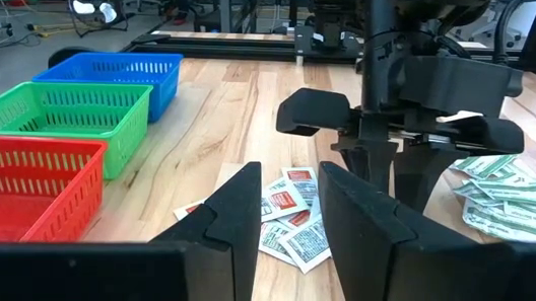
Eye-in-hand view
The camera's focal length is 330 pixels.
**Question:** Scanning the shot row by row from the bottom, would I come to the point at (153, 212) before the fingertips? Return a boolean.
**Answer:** True.

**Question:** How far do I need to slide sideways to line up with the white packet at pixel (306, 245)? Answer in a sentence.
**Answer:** To line the gripper up with the white packet at pixel (306, 245), it needs to move 22 millimeters right.

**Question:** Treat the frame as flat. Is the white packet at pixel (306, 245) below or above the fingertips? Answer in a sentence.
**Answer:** In the frame, the white packet at pixel (306, 245) is below the fingertips.

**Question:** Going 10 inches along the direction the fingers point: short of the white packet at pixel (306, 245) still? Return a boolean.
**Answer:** false

